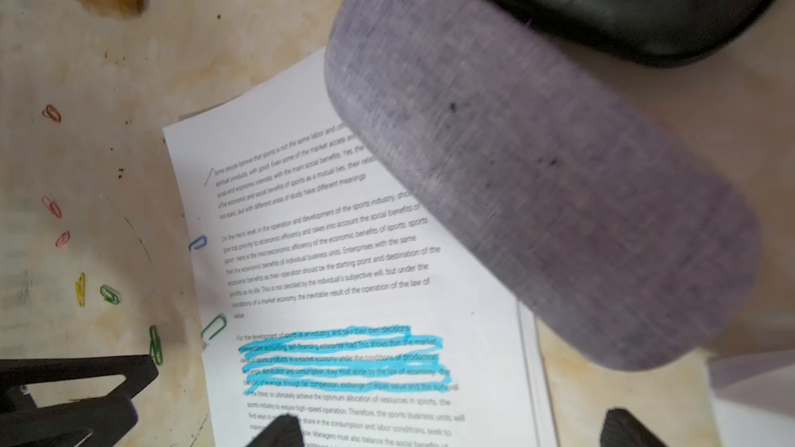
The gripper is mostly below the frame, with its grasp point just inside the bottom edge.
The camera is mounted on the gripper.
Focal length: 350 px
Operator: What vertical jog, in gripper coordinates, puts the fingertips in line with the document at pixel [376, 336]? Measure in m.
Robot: 0.030 down
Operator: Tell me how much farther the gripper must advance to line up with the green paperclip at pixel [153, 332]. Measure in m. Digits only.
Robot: 0.143
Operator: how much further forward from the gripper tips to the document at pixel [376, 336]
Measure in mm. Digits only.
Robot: 75
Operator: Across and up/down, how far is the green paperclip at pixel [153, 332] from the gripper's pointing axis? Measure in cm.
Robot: 22.2 left and 8.5 down
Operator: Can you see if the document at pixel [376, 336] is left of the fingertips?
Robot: Yes
